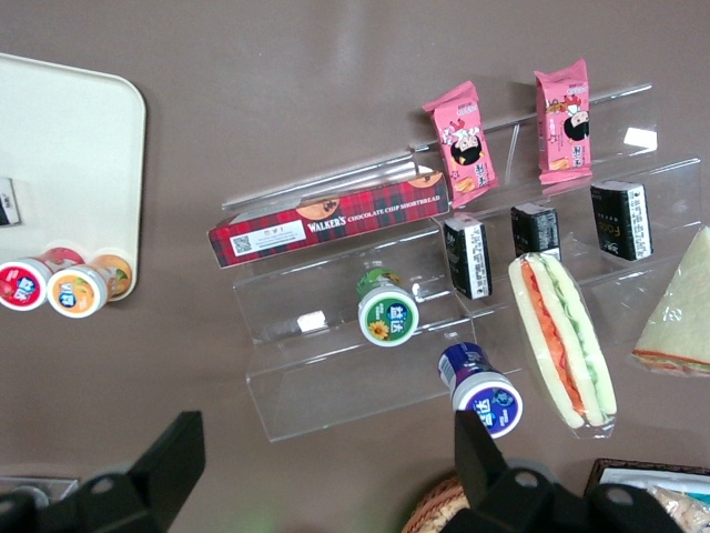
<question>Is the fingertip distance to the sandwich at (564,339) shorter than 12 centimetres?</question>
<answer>No</answer>
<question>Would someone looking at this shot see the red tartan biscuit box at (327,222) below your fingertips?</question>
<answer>No</answer>
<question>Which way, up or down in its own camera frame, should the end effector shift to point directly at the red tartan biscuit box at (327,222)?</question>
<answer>Up</answer>
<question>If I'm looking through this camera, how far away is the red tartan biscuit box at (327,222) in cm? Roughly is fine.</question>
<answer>About 42 centimetres</answer>
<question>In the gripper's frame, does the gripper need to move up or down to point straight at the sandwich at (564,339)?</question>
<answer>Down</answer>
